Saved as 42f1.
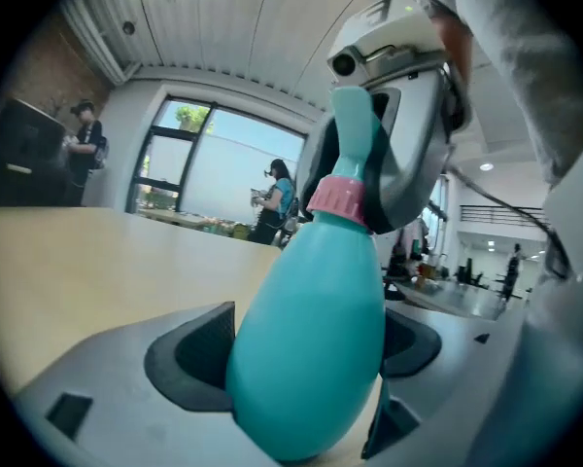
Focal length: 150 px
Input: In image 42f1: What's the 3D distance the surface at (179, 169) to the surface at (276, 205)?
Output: ~1.80 metres
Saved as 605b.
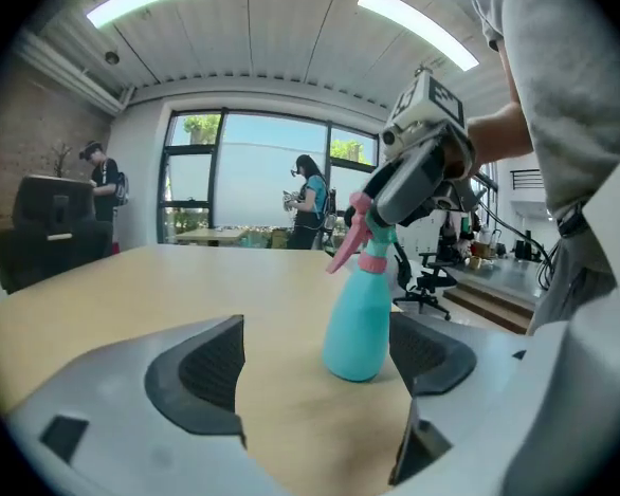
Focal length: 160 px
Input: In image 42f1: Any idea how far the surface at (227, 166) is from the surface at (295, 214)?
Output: ~1.46 metres
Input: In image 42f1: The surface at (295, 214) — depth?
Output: ~1.51 metres
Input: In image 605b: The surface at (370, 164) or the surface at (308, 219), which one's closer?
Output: The surface at (308, 219)
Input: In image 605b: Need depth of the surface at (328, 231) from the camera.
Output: ~1.59 metres
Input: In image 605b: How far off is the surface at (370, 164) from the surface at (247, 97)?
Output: ~2.24 metres
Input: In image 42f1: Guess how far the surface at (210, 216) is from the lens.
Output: ~2.11 metres
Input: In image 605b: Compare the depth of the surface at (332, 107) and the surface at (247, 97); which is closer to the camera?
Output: The surface at (247, 97)
